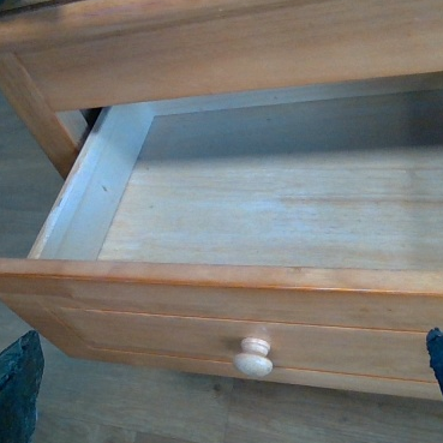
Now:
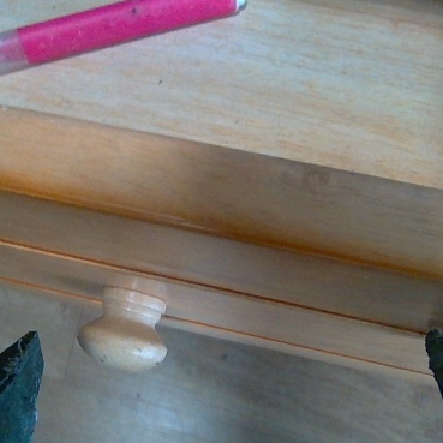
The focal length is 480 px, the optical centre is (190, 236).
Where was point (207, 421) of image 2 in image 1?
out of view
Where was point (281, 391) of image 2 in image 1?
out of view
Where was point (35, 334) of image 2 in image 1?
on the gripper
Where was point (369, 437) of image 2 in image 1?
out of view
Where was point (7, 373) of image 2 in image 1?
on the gripper
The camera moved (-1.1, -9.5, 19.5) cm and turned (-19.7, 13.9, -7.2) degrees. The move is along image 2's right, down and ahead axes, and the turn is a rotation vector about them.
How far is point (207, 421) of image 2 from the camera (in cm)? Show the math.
Match in image 1: out of view, so can't triangulate
Estimated depth ~ 44.6 cm
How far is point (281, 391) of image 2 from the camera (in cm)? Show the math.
Match in image 1: out of view, so can't triangulate
Estimated depth ~ 45.2 cm
